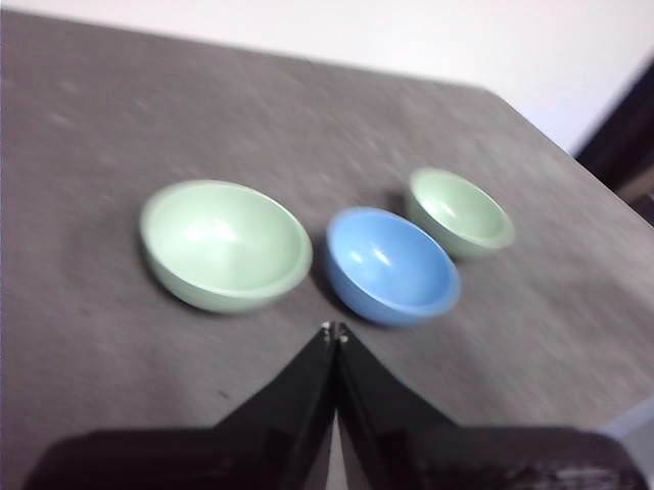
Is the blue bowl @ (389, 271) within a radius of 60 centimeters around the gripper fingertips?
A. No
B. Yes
B.
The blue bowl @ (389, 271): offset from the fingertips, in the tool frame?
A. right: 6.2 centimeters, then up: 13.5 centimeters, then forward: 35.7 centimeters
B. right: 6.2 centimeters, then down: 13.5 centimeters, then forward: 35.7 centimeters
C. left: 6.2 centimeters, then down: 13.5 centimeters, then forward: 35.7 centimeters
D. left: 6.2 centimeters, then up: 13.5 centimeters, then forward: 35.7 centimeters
B.
